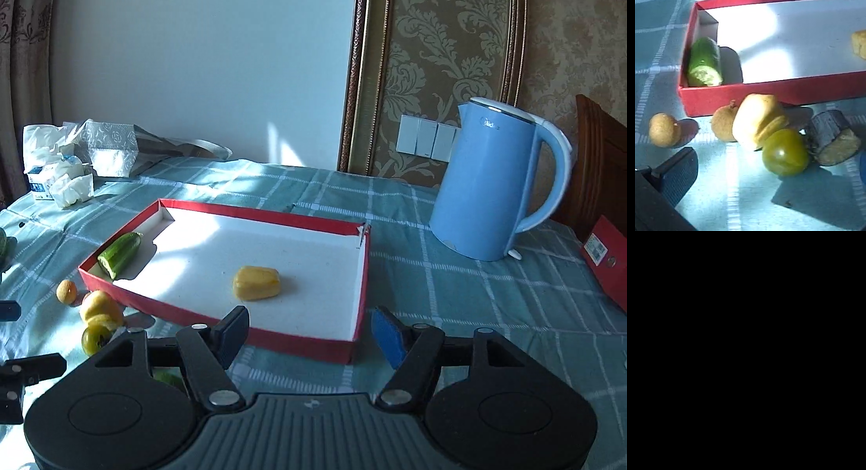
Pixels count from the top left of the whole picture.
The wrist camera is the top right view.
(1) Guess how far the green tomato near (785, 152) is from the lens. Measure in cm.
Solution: 20.9 centimetres
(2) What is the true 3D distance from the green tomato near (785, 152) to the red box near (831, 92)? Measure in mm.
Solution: 87 millimetres
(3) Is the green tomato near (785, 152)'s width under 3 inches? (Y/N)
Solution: Y
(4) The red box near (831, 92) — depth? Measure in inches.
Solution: 10.9 inches
